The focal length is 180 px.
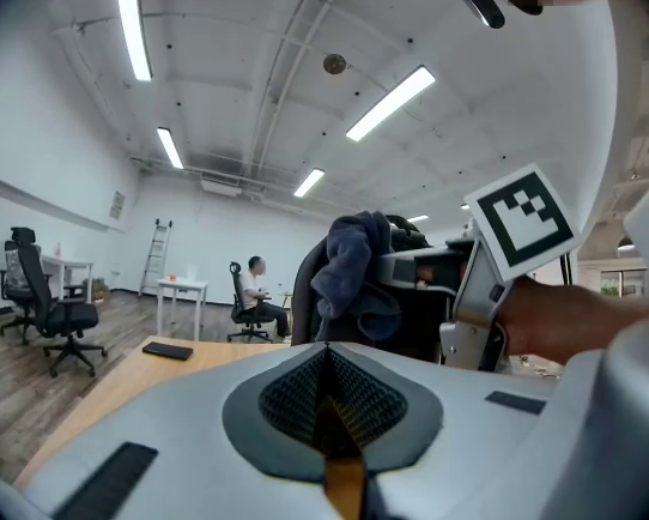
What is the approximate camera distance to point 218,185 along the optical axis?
3656 millimetres

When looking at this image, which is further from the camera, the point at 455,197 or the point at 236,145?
the point at 455,197

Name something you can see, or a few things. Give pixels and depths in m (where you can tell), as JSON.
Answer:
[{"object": "table", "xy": [122, 385]}, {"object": "bunched dark cloth", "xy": [349, 265], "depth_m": 0.174}, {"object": "backpack", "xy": [304, 302], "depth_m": 0.250}, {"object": "phone", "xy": [165, 351]}]

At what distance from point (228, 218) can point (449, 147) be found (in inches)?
206.35

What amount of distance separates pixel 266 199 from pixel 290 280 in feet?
7.25

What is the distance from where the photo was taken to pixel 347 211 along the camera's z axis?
5555mm

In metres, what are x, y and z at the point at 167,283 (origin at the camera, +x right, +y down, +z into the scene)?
(-1.961, 0.303, 1.841)

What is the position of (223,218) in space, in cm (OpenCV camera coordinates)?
(-255.4, -103.5, 417.0)

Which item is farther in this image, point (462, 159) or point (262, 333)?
point (462, 159)

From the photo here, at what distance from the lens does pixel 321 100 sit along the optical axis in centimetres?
221.8

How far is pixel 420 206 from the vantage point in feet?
17.43

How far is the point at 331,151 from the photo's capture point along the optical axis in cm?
350.6

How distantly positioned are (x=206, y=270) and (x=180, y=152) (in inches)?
111.96

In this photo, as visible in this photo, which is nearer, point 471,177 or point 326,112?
point 326,112

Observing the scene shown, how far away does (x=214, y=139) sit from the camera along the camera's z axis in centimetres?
288.4

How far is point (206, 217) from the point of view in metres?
3.99

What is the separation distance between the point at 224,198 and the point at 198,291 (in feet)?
10.12

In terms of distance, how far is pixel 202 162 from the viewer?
141.76 inches
